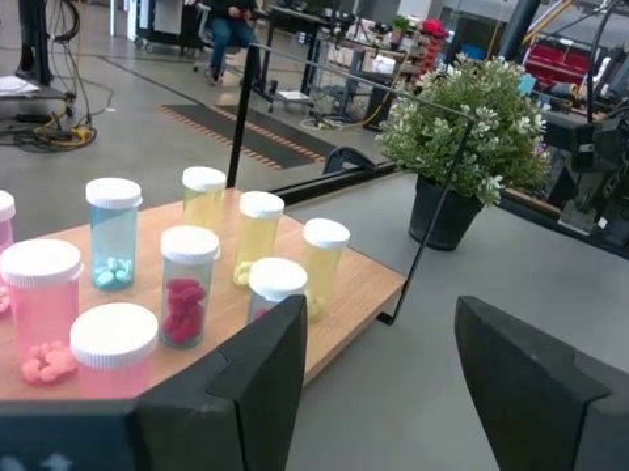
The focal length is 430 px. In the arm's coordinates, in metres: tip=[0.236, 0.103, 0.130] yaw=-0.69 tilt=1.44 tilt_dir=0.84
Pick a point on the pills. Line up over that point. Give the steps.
Pills: at (184, 306)
Going straight down, the gripper lands: below the image
Error right in the image ≈ -0.075 m
Error up in the image ≈ 0.087 m
Image right, in the arm's axes = (cos(yaw), sin(yaw)) = (cos(-0.69), sin(-0.69)) = (0.771, -0.637)
Image up, in the arm's axes = (-sin(yaw), cos(yaw)) = (0.637, 0.771)
Move = error right · image right + error up · image up = -0.075 · (0.771, -0.637) + 0.087 · (0.637, 0.771) = (-0.002, 0.115) m
Target = tip + move = (0.236, 0.103) + (-0.002, 0.115) = (0.234, 0.218) m
Distance to move = √((-0.002)² + 0.115²) = 0.115 m
Lined up to begin with (within 0.02 m)? 0.115 ≥ 0.02, so no
